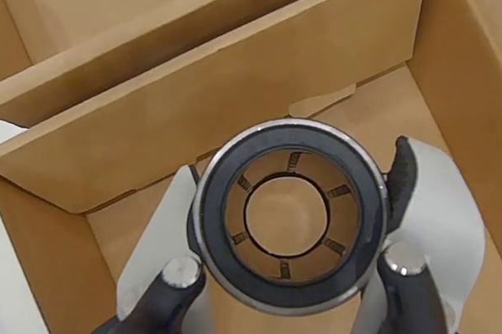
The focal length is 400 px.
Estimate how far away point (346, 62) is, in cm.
19.1
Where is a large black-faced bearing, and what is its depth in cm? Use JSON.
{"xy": [310, 278], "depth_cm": 10.8}
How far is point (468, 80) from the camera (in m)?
0.168
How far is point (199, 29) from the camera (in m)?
0.168
